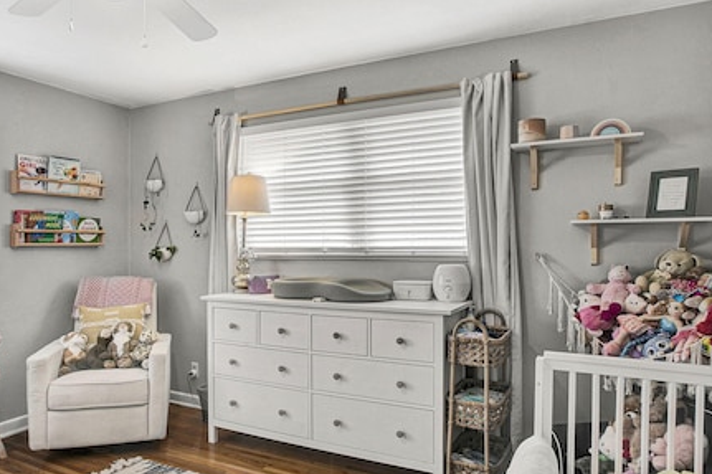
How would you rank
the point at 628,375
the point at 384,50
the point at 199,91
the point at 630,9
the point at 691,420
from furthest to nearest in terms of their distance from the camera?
the point at 199,91
the point at 384,50
the point at 630,9
the point at 691,420
the point at 628,375

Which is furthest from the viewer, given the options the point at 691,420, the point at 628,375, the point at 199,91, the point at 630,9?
the point at 199,91

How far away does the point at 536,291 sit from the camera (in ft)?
9.32

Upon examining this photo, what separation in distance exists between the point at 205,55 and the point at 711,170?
2783mm

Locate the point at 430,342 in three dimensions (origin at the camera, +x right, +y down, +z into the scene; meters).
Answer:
(0.37, 0.53, 2.60)

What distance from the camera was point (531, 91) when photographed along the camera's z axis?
2.89 meters

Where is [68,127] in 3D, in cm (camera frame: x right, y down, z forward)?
(-216, -81, 378)

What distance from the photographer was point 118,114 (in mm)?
4205

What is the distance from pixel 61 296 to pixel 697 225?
4.01 metres

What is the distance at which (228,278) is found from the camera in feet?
12.0

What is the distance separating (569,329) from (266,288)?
6.04 feet

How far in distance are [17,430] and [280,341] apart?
2032 mm

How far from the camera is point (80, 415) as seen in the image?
2.91m

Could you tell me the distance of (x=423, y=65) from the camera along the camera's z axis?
125 inches

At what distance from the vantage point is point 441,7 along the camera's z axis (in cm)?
260

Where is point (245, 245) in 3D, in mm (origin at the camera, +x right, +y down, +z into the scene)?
(-813, 64, 3722)

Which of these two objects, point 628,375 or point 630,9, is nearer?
point 628,375

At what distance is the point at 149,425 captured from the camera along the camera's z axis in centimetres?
305

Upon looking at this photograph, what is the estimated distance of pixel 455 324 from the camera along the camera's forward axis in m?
2.75

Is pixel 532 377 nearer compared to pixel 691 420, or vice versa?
pixel 691 420

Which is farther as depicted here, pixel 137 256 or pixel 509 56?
pixel 137 256

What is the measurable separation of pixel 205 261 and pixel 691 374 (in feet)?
10.3

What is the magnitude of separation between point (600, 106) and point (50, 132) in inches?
141
